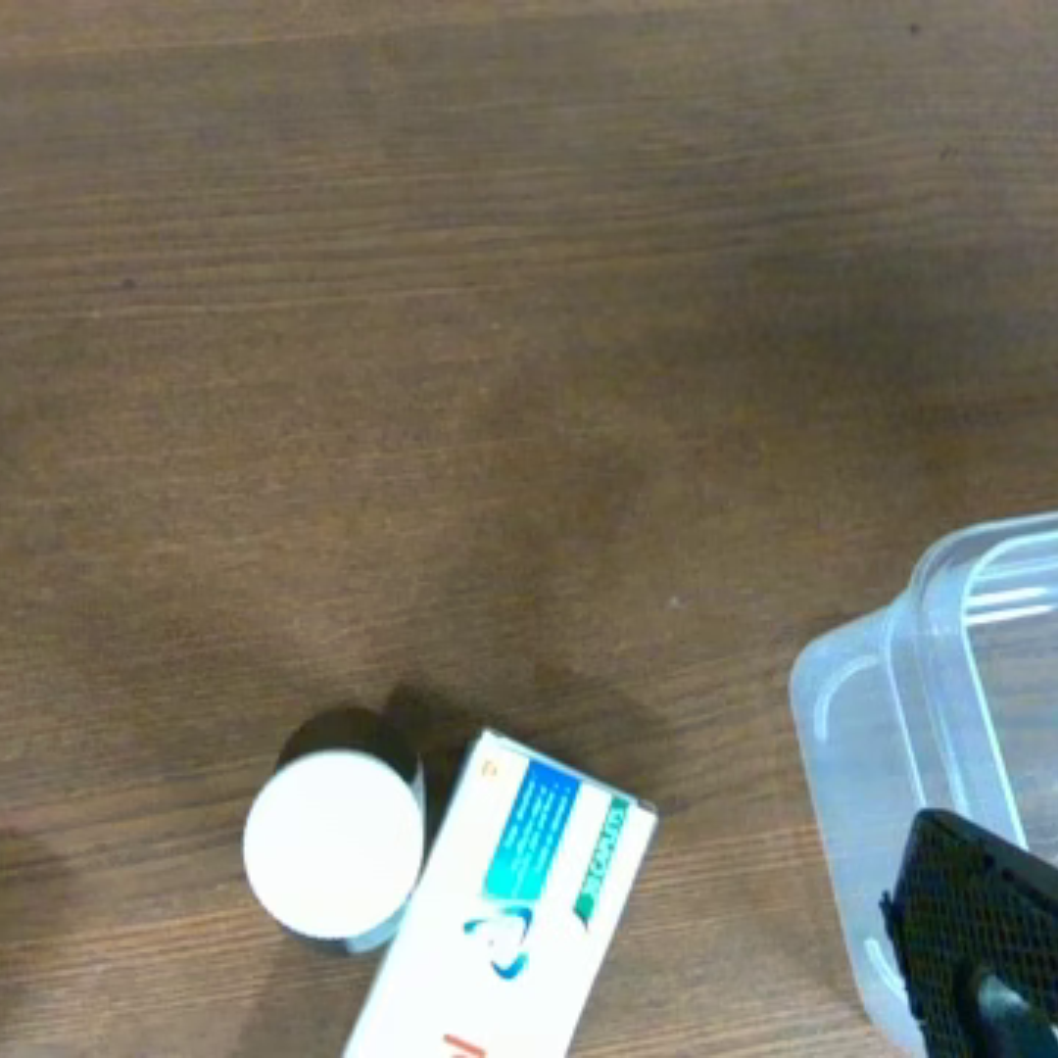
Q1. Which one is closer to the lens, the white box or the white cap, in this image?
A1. The white cap

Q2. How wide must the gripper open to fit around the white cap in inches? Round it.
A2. 1 inch

